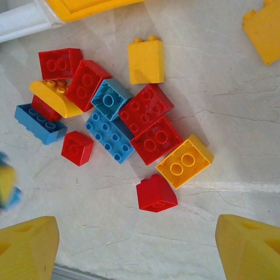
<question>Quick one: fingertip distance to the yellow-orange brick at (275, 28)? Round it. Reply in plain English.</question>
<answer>The gap between the jaw tips and the yellow-orange brick at (275, 28) is about 17 cm.</answer>
